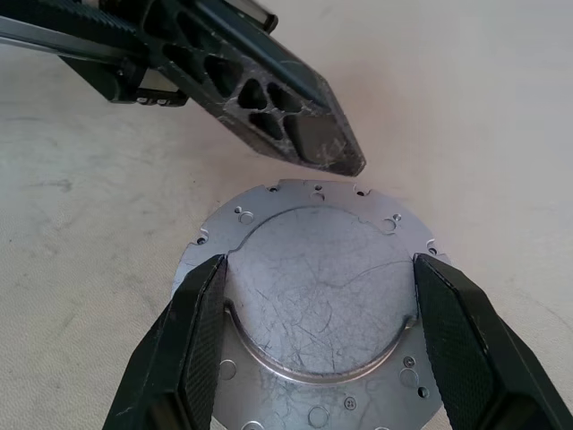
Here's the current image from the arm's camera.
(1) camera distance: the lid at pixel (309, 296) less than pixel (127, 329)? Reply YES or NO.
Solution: YES
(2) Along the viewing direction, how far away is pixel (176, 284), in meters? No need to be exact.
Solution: Approx. 0.11 m
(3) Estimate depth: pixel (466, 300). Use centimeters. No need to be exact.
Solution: Approx. 8 cm
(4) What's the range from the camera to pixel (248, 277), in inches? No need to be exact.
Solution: Approx. 4 in
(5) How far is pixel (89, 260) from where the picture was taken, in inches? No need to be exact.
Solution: Approx. 6 in
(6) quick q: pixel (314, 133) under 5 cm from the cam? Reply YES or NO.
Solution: NO
